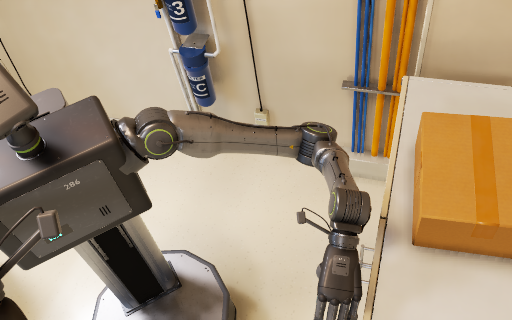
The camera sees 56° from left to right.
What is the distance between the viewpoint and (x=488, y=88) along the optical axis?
136.3 cm

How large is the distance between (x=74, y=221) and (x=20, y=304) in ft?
4.896

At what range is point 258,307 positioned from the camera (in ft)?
7.287

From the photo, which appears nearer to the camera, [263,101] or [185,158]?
[263,101]

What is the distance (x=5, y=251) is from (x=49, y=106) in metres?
0.363

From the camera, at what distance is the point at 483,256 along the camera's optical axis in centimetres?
106.2

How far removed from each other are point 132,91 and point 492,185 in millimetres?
2107

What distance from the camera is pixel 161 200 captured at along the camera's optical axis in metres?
2.661

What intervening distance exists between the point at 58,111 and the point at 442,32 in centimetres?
111.5

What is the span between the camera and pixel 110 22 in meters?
2.330

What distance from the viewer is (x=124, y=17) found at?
2278 millimetres

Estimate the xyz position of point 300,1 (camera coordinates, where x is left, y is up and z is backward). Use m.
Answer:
(-0.177, 0.631, -1.931)

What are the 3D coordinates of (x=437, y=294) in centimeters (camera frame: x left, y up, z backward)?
(-38.3, -28.4, -102.3)

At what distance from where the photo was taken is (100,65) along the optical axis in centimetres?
260.8

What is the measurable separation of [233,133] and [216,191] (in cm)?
145.5

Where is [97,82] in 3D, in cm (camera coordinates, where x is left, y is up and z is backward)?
(89.3, 43.7, -273.4)

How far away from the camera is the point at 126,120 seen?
1158 millimetres

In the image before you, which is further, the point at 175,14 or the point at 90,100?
the point at 175,14

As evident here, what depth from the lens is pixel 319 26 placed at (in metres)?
1.999

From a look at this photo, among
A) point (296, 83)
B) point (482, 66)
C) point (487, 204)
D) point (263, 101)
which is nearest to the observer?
point (487, 204)

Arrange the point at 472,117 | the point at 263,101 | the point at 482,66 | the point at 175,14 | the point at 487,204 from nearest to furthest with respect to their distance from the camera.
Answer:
1. the point at 487,204
2. the point at 472,117
3. the point at 482,66
4. the point at 175,14
5. the point at 263,101

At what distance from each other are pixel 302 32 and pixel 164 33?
673 mm

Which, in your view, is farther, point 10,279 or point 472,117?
point 10,279
